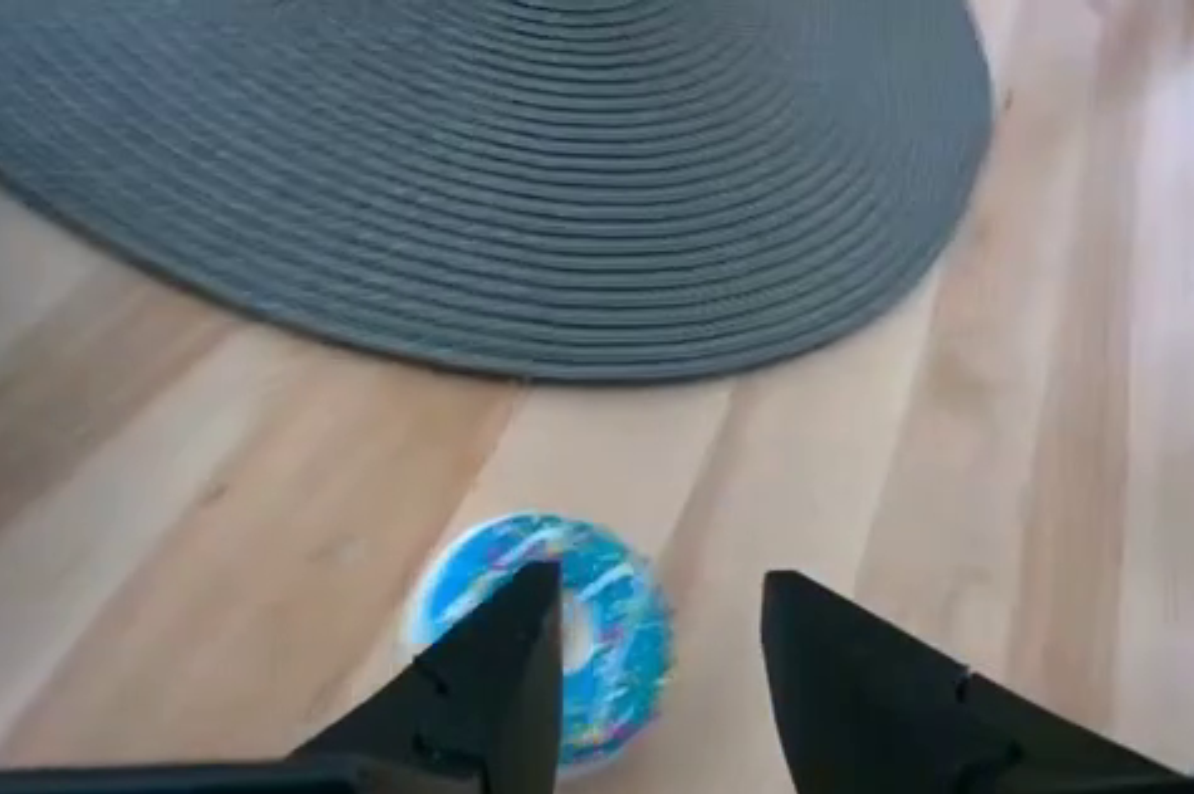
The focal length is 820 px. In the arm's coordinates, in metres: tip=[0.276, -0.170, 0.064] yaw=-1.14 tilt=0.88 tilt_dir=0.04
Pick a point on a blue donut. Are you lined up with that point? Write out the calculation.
Blue donut: pixel (632, 629)
Going straight down, the gripper lands at: (521, 679)
Gap right in the image ≈ 0.013 m
Gap up in the image ≈ 0.006 m
Image right, in the arm's axes = (cos(yaw), sin(yaw)) = (cos(-1.14), sin(-1.14)) = (0.418, -0.909)
Image up, in the arm's axes = (-sin(yaw), cos(yaw)) = (0.909, 0.418)
Move = gap right * image right + gap up * image up = 0.013 * (0.418, -0.909) + 0.006 * (0.909, 0.418) = (0.011, -0.009) m
Target = tip + move = (0.276, -0.170) + (0.011, -0.009) = (0.287, -0.179) m
Distance to move = sqrt(0.011^2 + (-0.009)^2) = 0.014 m
Lined up (within 0.02 m)? 0.014 < 0.02, so yes
